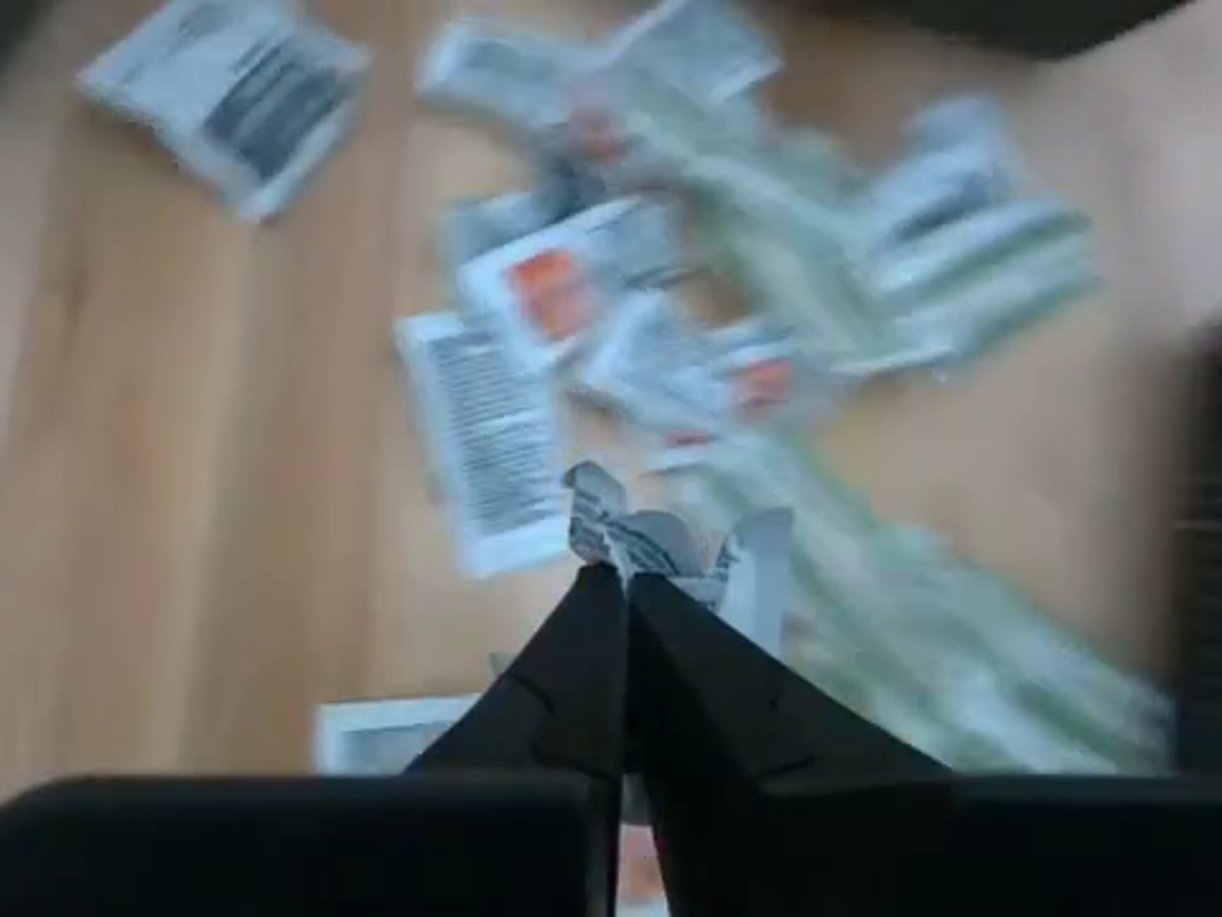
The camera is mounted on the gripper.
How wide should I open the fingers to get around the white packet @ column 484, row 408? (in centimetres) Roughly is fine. 3 centimetres
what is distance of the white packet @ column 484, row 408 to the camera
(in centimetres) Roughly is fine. I'd say 19 centimetres.
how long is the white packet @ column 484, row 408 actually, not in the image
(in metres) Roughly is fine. It's 0.06 metres long.
